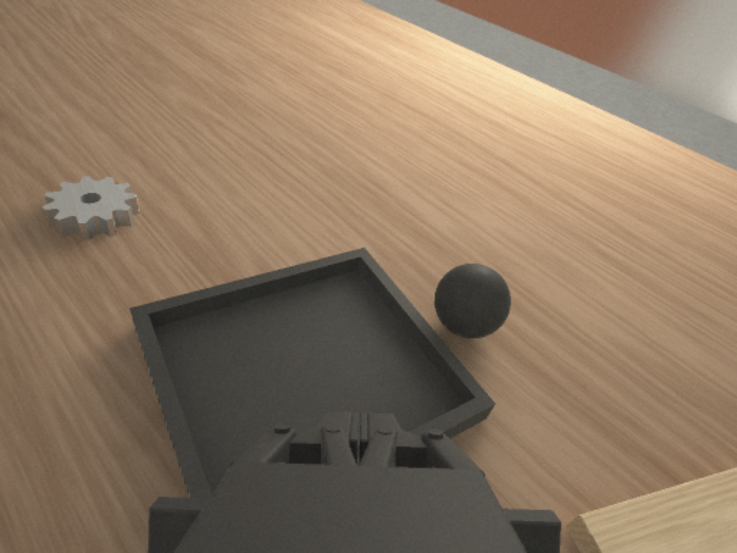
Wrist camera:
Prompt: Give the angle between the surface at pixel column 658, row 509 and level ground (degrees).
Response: About 0 degrees

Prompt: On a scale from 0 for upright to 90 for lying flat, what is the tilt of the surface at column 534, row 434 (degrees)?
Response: About 90 degrees

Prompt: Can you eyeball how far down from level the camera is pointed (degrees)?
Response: About 42 degrees

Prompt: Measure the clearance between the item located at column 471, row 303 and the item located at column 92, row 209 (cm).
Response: About 19 cm

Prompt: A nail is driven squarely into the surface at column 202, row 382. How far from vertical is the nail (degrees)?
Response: About 0 degrees

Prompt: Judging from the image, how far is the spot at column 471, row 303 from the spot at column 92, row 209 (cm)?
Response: About 23 cm

